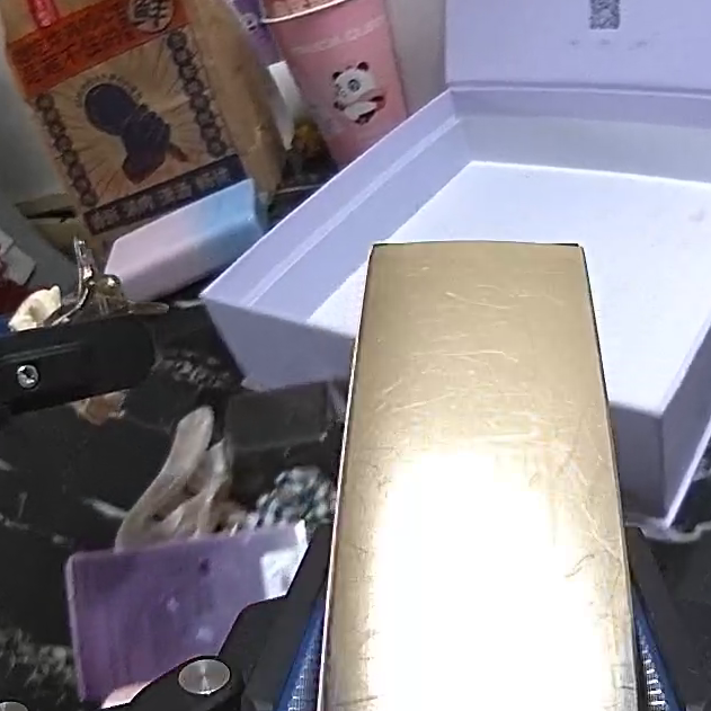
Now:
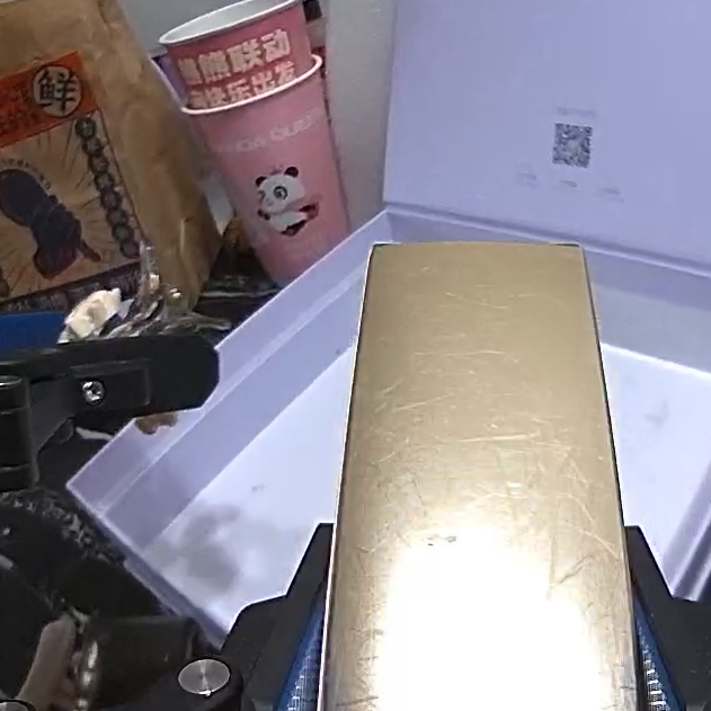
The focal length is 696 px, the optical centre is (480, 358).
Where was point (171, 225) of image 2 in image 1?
[251, 129]
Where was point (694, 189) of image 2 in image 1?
[705, 34]
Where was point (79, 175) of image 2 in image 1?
[170, 83]
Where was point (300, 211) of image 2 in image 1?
[370, 101]
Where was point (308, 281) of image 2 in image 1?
[392, 141]
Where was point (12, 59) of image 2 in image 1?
out of view
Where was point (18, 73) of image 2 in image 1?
out of view
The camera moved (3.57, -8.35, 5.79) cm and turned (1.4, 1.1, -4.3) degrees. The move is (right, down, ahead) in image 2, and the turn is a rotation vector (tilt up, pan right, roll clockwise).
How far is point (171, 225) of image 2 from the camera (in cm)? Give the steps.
Match in image 1: (251, 129)
Lens distortion: too large to triangulate
Depth by eye: about 41.3 cm
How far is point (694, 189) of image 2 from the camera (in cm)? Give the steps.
Match in image 1: (705, 34)
Lens distortion: too large to triangulate
Depth by eye: about 27.4 cm
